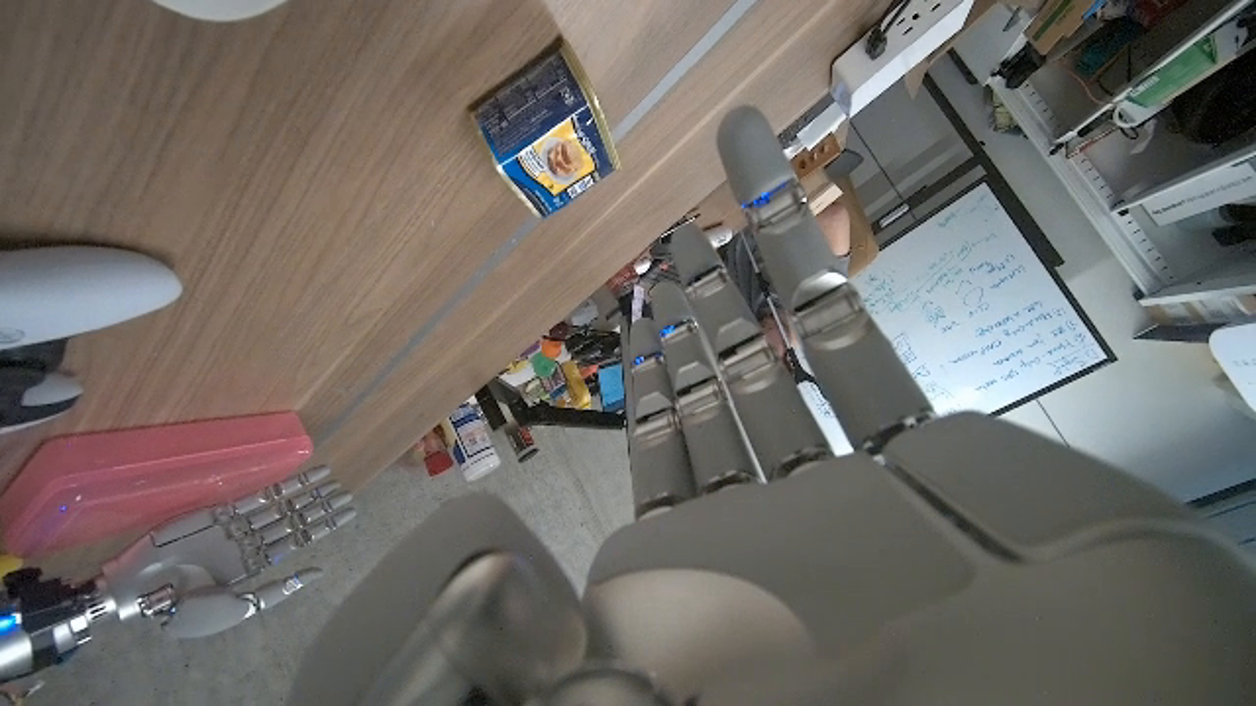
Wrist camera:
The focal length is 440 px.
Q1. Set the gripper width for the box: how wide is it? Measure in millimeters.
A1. roughly 79 mm

